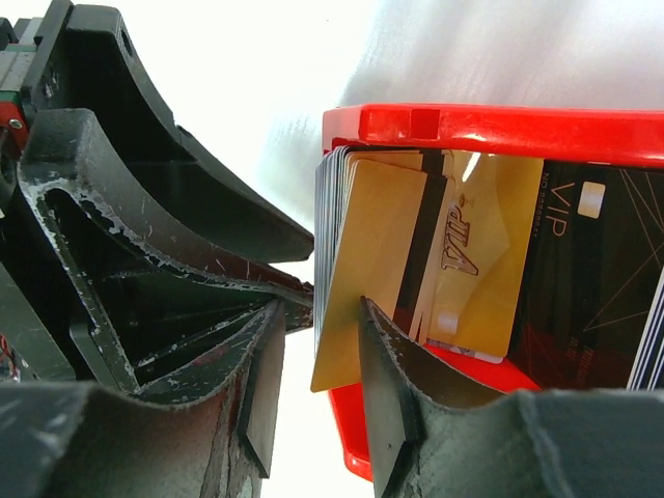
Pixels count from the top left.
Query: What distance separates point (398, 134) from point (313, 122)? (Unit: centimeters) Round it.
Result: 11cm
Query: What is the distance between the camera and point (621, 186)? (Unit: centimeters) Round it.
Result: 12cm
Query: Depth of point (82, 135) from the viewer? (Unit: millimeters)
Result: 78mm
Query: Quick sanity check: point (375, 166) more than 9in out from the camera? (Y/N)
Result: N
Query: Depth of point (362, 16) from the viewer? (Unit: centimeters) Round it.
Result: 17cm
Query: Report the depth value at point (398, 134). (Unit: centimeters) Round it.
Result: 10cm
